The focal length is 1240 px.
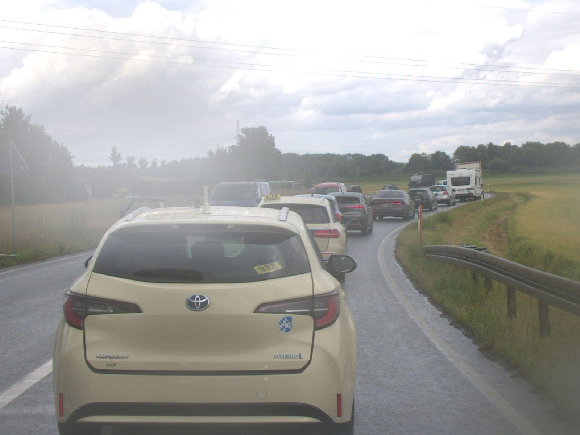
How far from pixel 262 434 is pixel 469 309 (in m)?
9.67

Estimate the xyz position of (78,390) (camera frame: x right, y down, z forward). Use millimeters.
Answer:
(-1093, 886, 6403)

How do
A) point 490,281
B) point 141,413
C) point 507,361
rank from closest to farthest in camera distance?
point 141,413, point 507,361, point 490,281

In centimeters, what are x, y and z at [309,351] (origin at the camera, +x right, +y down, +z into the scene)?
(10, 69, 645)

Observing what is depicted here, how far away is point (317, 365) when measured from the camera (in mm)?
6436

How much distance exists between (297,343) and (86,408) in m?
1.14

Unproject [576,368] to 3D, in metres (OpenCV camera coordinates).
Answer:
(2.32, 1.21, 10.13)

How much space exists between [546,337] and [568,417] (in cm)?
418

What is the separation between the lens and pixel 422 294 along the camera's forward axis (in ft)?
63.4

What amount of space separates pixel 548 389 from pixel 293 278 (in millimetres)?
3767

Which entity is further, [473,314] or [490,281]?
[490,281]

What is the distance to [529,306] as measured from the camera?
15295 millimetres

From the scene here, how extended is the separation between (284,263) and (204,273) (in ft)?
1.55

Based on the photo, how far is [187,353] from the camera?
6411 mm

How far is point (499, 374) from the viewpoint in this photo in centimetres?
1118

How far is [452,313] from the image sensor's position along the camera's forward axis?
16.0m

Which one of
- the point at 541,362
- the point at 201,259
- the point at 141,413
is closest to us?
the point at 141,413

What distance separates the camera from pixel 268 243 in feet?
22.4

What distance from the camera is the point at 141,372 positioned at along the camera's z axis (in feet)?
21.0

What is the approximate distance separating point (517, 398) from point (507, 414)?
646 mm

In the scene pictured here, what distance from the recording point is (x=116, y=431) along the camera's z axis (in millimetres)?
6495

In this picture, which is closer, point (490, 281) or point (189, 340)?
point (189, 340)

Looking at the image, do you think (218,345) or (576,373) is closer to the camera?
(218,345)
